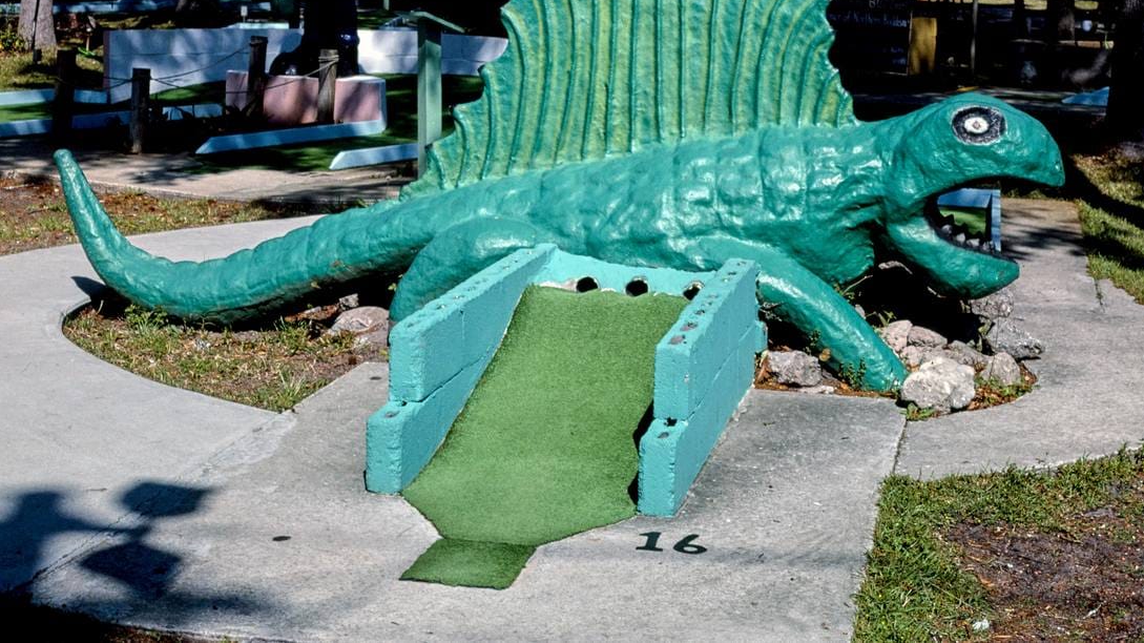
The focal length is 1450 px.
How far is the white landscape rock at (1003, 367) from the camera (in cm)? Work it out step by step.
Edge pixels: (980, 374), (1022, 374)
True size ≈ 18.7 cm
Apparent size = 1022 − 980 = 42 px
Distance from the camera = focal length × true size / apparent size = 1450 × 18.7 / 42 = 645.6 cm
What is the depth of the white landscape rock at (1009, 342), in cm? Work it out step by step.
Edge pixels: (985, 331), (1043, 348)
True size ≈ 28.4 cm
Apparent size = √((1043 − 985)² + (348 − 331)²) = 60 px
Distance from the camera = focal length × true size / apparent size = 1450 × 28.4 / 60 = 686.3 cm
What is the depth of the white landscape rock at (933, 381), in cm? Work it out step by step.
Edge pixels: (899, 390), (975, 390)
True size ≈ 31.9 cm
Apparent size = 975 − 899 = 76 px
Distance from the camera = focal length × true size / apparent size = 1450 × 31.9 / 76 = 608.6 cm
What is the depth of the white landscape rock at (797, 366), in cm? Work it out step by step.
Edge pixels: (766, 369), (822, 369)
True size ≈ 24.0 cm
Apparent size = 822 − 766 = 56 px
Distance from the camera = focal length × true size / apparent size = 1450 × 24.0 / 56 = 621.4 cm
